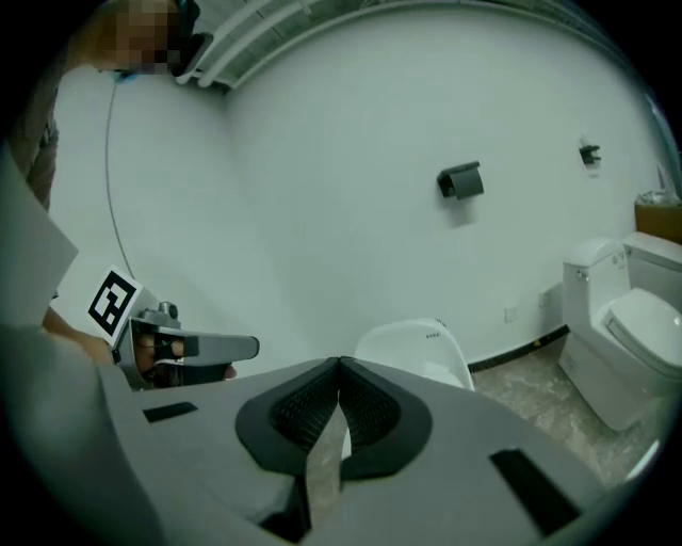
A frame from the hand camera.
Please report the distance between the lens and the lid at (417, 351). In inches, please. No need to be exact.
20 inches

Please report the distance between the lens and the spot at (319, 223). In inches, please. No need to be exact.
33 inches

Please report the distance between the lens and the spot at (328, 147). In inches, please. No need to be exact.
28 inches

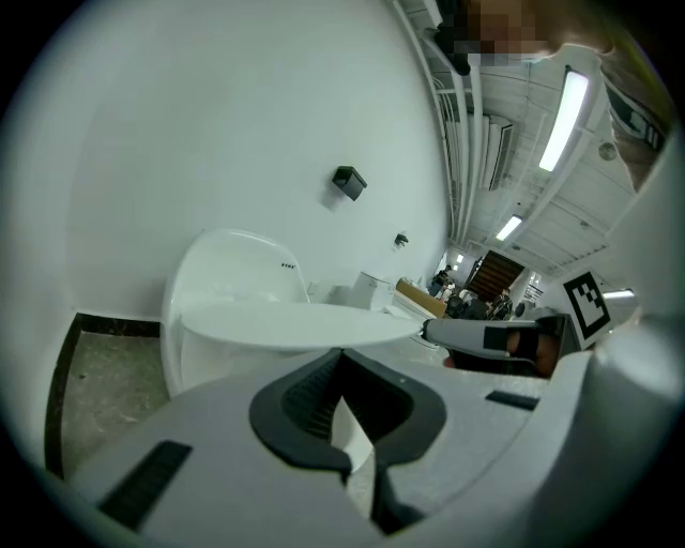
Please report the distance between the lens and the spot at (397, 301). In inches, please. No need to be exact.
70 inches

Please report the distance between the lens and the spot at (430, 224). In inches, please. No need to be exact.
98 inches

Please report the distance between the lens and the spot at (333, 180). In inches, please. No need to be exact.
33 inches

